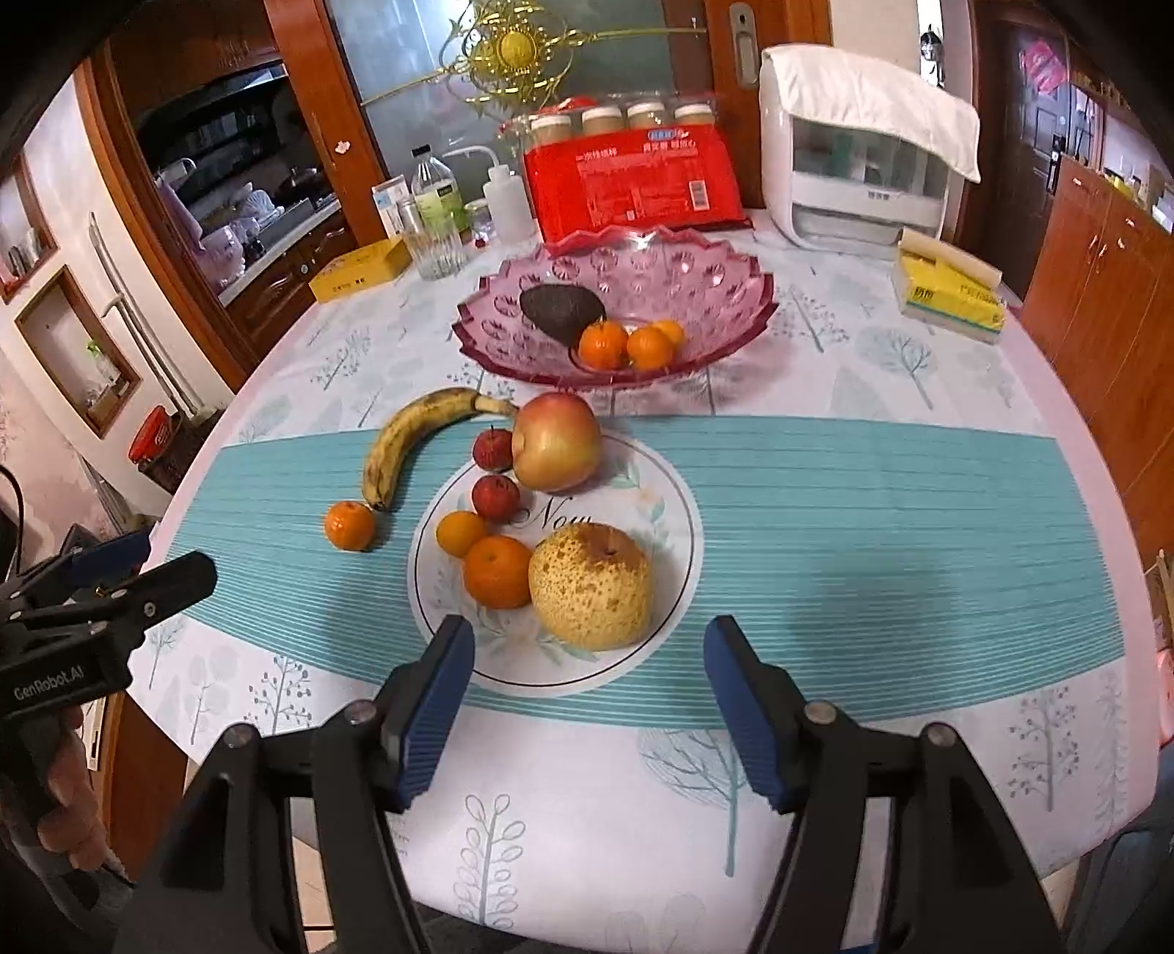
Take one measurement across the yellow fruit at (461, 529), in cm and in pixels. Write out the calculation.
Actual span: about 3.3 cm
Endpoints: (442, 549), (477, 513)
Span in pixels = sqrt((477 - 442)^2 + (549 - 513)^2) = 50 px
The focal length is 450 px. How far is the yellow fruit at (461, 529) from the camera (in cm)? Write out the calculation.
Depth = focal length * actual span / span in pixels = 450 * 3.3 / 50 = 29.7 cm
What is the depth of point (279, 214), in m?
1.161
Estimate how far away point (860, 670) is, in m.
0.212
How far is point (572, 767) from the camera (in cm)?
21.3
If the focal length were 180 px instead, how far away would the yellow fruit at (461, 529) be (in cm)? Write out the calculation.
Depth = focal length * actual span / span in pixels = 180 * 3.3 / 50 = 11.9 cm
